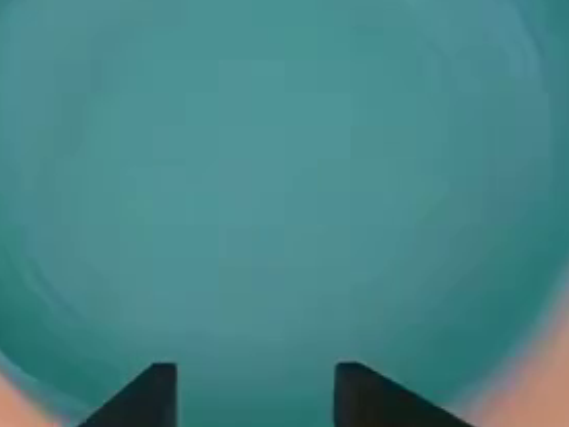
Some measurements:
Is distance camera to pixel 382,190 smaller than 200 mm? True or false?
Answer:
False
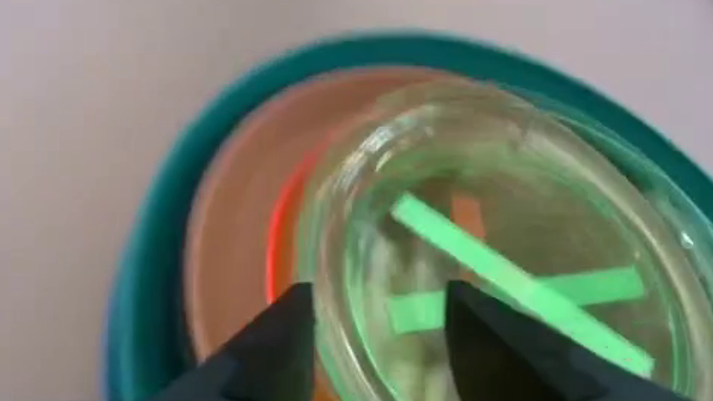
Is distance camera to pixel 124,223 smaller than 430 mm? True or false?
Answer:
True
